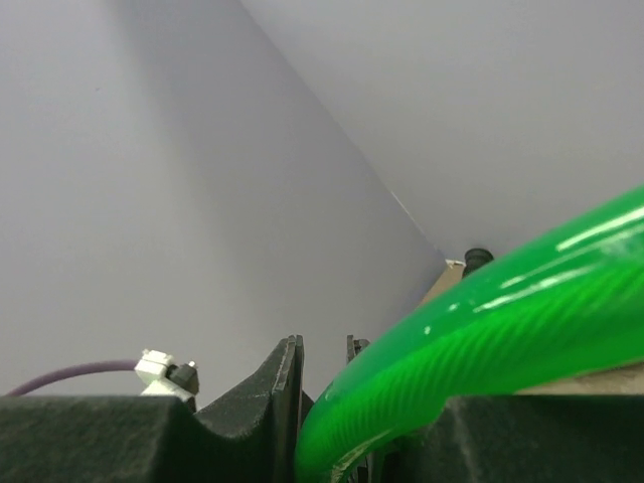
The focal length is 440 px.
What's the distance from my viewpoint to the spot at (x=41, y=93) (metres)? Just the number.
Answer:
0.669
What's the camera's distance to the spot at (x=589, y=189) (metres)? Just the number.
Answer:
0.541
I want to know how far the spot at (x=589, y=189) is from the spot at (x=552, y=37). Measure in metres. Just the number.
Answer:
0.205
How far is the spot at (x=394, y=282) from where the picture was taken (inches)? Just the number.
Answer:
36.6
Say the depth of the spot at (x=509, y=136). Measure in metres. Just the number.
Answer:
0.571
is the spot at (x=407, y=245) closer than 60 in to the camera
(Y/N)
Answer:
Y.
